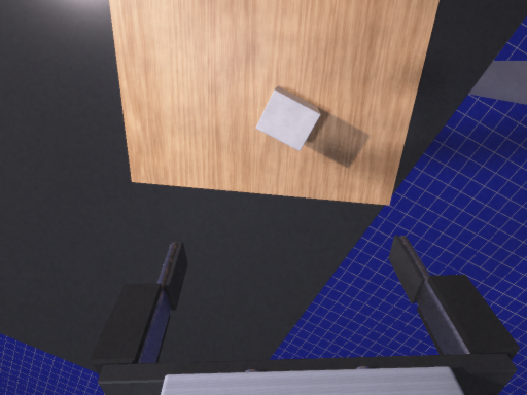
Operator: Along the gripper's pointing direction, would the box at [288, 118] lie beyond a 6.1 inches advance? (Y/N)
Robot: Y
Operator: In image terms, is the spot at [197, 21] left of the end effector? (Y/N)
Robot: Y
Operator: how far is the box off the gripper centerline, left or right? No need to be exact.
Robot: right 1 inch
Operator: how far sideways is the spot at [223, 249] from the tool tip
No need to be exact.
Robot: left 3 inches
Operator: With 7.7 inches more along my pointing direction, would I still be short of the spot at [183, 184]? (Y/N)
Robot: Y
